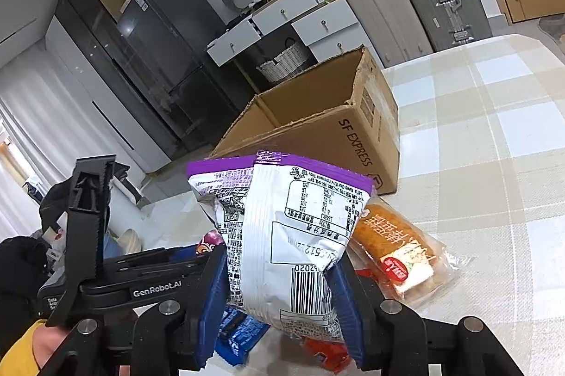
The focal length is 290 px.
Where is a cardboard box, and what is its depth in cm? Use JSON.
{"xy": [335, 113], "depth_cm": 24.8}
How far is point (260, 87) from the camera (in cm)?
222.5
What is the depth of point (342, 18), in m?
1.43
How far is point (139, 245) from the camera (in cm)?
86.2
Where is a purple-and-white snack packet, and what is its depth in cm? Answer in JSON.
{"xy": [287, 213], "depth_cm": 10.9}
